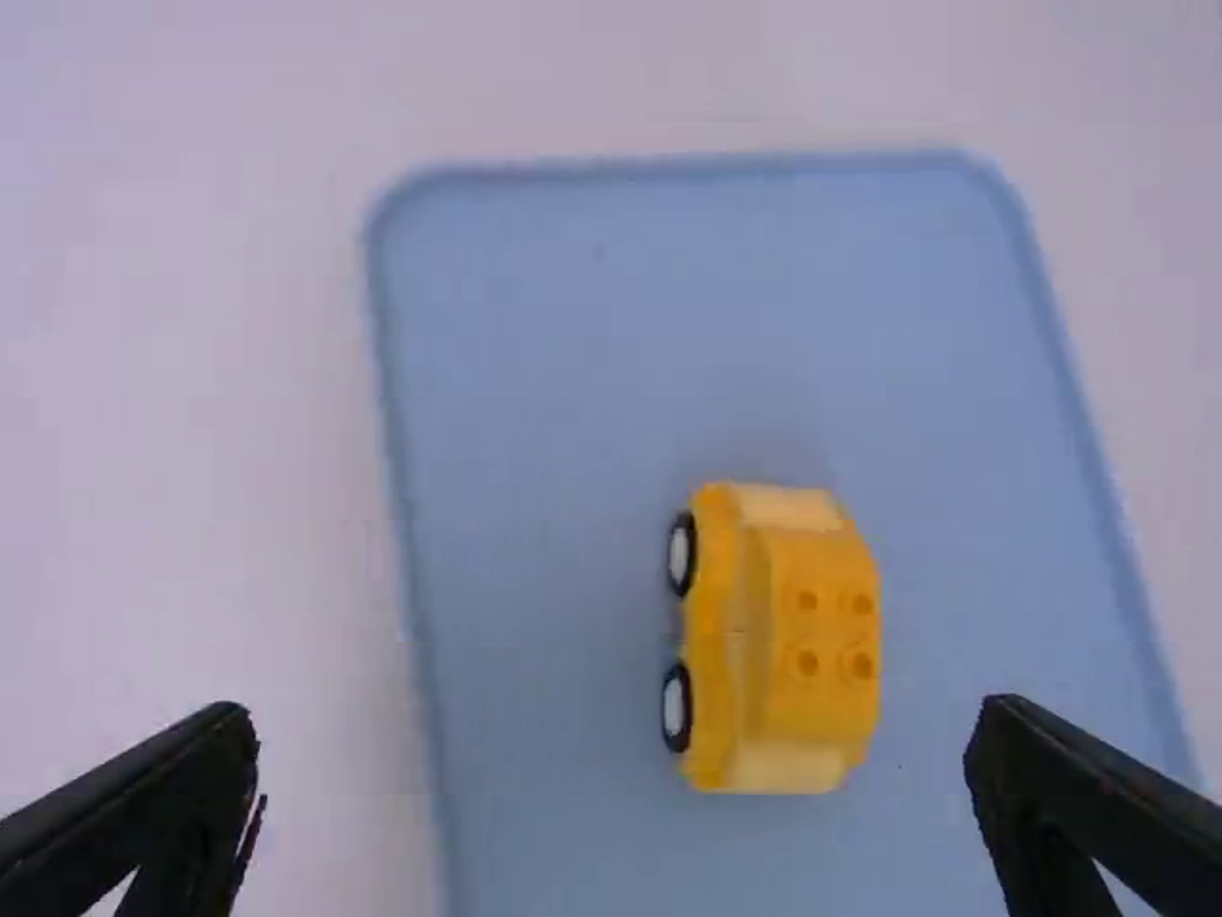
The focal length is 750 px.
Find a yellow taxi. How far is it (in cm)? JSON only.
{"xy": [812, 640], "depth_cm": 20.0}
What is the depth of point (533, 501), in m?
0.26
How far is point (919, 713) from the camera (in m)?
0.27
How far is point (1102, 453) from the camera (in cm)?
30.7
